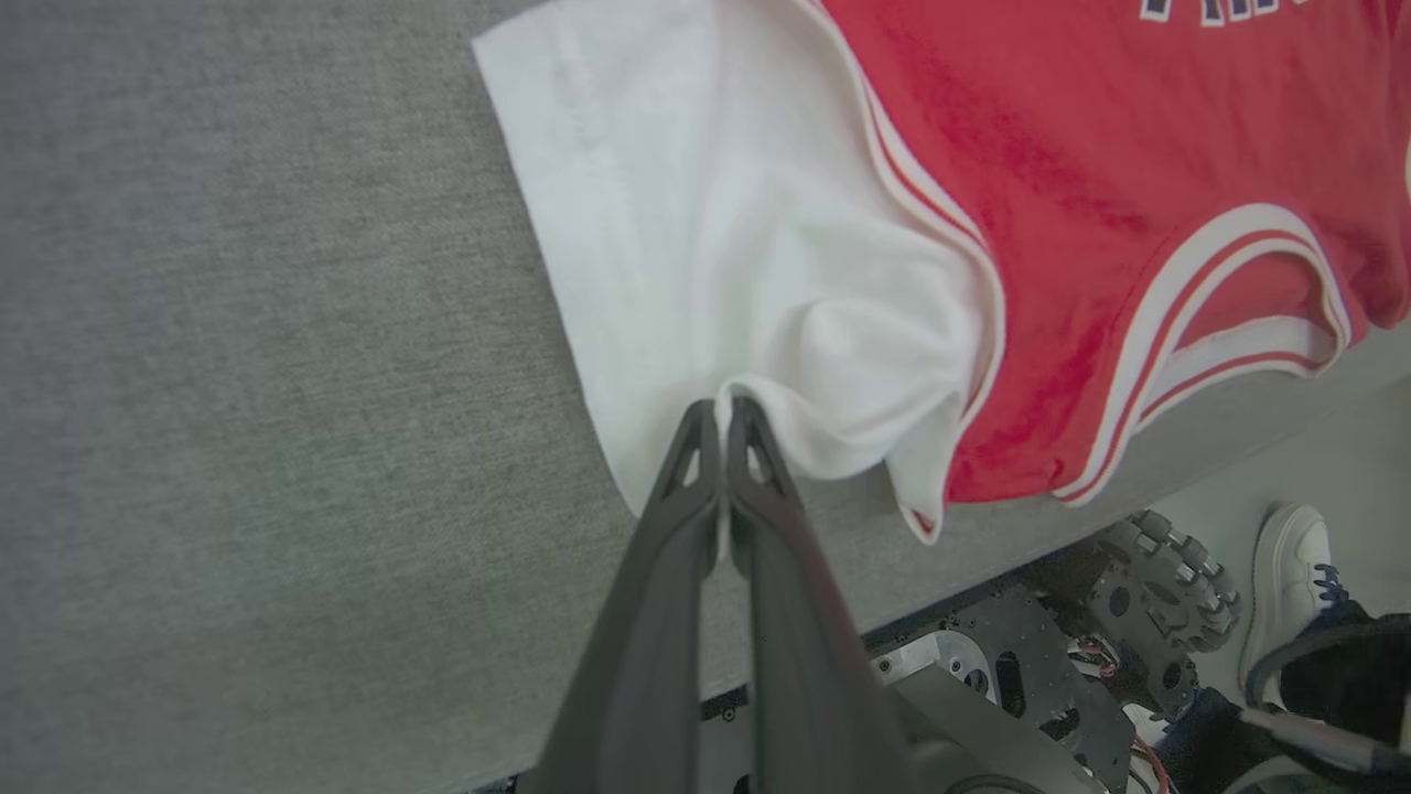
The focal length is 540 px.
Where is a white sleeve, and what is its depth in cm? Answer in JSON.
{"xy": [756, 282], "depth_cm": 11.7}
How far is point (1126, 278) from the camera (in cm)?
15.6
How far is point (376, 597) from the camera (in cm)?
11.1
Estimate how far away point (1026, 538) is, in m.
0.172
